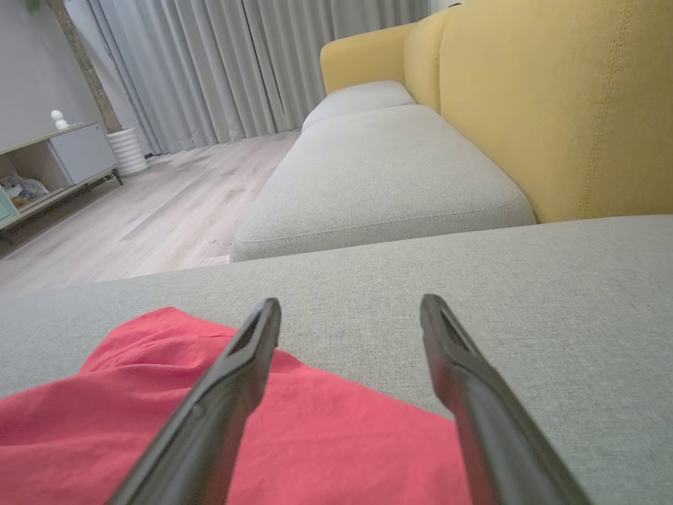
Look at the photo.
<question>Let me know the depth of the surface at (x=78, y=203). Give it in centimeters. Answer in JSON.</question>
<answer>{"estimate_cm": 271.6}</answer>
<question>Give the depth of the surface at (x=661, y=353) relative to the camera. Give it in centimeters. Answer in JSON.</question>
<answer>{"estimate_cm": 22.3}</answer>
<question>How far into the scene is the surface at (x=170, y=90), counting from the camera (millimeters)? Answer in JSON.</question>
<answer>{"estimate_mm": 3654}</answer>
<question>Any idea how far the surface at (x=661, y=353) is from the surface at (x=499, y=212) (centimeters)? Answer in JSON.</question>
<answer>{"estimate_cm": 39.4}</answer>
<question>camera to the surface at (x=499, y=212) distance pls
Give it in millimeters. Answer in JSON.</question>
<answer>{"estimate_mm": 589}</answer>
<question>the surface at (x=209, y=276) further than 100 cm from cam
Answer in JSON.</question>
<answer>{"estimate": false}</answer>
